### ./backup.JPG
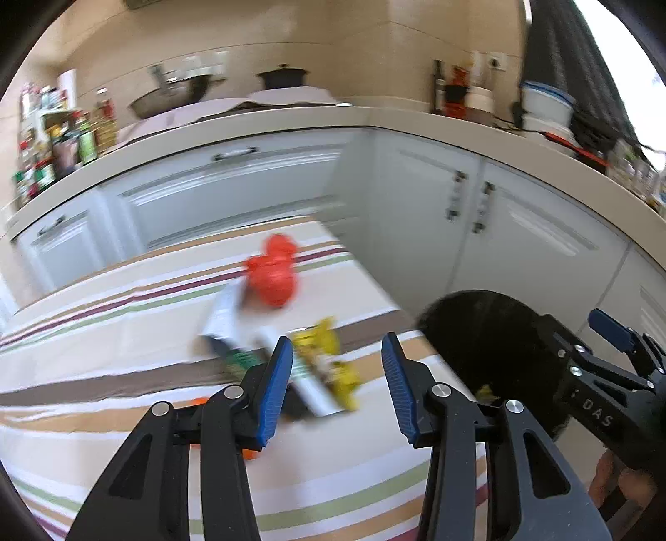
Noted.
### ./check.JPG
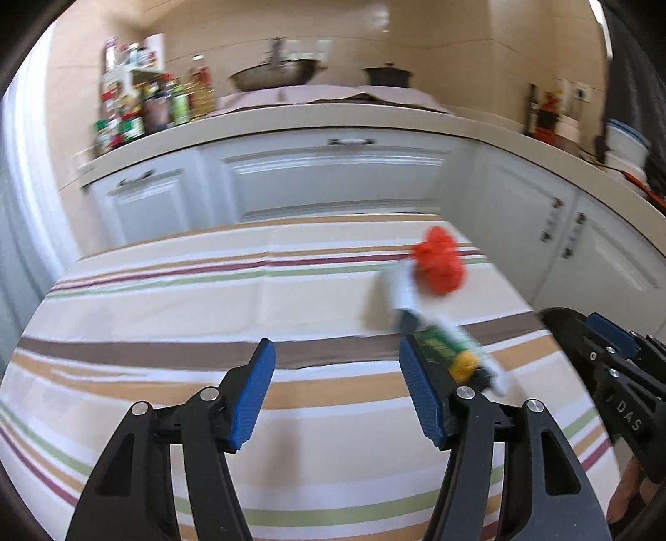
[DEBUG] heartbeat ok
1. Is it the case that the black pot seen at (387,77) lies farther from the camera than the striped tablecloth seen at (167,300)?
Yes
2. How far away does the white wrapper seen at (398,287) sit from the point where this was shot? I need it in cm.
Around 22.5 cm
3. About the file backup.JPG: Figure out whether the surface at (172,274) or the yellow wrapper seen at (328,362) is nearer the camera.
The yellow wrapper seen at (328,362)
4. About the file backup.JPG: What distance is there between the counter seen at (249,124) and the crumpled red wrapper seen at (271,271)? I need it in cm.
Around 50.7 cm
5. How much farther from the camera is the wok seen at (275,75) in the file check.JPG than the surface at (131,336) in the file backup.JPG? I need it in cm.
37.0 cm
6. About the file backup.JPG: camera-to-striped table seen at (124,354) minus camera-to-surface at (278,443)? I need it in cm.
Around 4.3 cm
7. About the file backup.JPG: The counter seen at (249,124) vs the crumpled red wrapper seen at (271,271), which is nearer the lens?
The crumpled red wrapper
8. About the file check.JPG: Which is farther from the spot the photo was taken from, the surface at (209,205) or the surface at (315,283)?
The surface at (209,205)
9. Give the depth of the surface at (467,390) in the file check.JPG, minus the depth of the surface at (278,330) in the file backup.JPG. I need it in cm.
-15.6 cm
